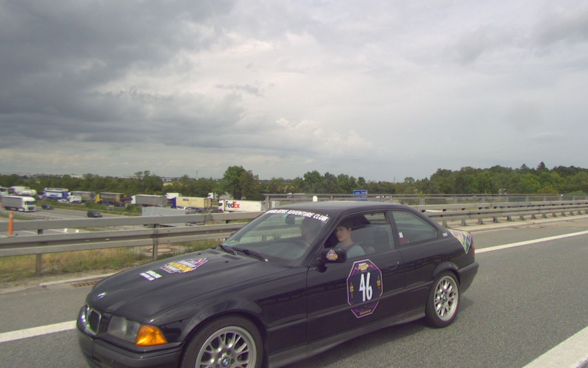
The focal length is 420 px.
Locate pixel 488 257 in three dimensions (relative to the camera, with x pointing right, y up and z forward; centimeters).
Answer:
(420, -152, 879)

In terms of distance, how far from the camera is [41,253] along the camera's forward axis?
24.0 feet

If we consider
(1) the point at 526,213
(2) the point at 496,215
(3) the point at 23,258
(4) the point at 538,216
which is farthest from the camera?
(1) the point at 526,213

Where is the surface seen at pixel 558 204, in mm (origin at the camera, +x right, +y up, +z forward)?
(13595, -1011, 20893)

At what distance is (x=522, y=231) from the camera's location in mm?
14239

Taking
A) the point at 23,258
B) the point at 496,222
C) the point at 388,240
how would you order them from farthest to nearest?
the point at 496,222 > the point at 23,258 > the point at 388,240

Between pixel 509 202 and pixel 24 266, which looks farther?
pixel 509 202

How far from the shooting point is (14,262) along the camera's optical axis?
8182 millimetres

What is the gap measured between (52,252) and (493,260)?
29.6 ft

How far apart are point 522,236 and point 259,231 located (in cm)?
1087

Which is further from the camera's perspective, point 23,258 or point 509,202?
point 509,202

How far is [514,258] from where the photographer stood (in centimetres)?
865

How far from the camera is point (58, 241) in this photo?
7214mm

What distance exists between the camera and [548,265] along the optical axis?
25.9 ft

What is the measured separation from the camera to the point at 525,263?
8099mm

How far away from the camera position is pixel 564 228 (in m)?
15.6

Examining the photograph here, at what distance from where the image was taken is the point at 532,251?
968 cm

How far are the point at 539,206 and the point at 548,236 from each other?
7870 mm

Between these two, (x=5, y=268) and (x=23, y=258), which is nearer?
(x=5, y=268)

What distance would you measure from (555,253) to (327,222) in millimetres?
7139

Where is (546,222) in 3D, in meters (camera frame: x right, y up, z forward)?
(11.30, -1.64, 18.15)

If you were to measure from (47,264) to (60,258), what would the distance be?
2.02ft

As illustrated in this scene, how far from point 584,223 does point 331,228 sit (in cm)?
1716
